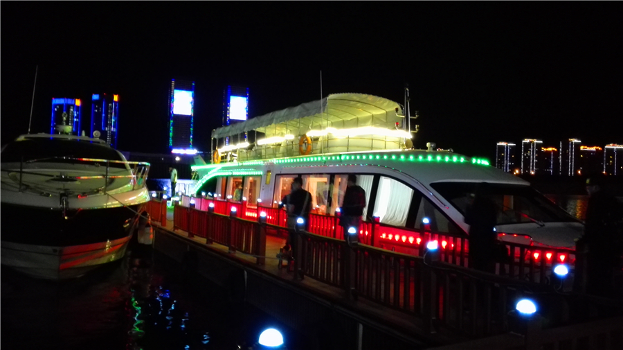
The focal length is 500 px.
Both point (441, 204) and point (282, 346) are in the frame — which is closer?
point (282, 346)

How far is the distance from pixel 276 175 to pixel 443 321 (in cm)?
1125

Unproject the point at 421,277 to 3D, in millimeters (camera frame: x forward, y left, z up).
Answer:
(5617, -1244, -1154)

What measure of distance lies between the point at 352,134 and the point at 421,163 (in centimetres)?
559

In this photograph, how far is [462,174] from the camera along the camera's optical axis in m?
9.94

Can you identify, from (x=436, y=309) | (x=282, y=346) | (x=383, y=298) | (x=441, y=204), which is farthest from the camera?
(x=441, y=204)

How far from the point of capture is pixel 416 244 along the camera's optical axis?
9.52 m

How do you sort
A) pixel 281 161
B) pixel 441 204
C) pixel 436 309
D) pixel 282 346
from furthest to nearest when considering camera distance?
pixel 281 161 → pixel 441 204 → pixel 436 309 → pixel 282 346

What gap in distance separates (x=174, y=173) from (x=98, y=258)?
1339 cm

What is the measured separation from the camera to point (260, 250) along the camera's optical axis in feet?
31.1

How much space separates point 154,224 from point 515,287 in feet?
44.6

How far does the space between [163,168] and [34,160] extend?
47.9 m

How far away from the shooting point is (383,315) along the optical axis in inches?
239

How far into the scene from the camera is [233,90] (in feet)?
259

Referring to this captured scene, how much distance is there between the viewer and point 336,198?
13.1m

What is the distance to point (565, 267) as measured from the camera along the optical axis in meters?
5.25

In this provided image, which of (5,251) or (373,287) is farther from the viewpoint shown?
(5,251)

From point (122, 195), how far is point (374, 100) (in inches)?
292

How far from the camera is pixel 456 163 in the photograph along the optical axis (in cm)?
1052

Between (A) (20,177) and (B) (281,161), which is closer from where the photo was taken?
(A) (20,177)

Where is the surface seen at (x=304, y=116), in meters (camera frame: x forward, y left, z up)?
(14.80, 0.20, 1.75)

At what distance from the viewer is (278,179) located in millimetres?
16109

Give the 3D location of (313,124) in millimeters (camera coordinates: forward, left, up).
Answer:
(17844, -87, 1809)
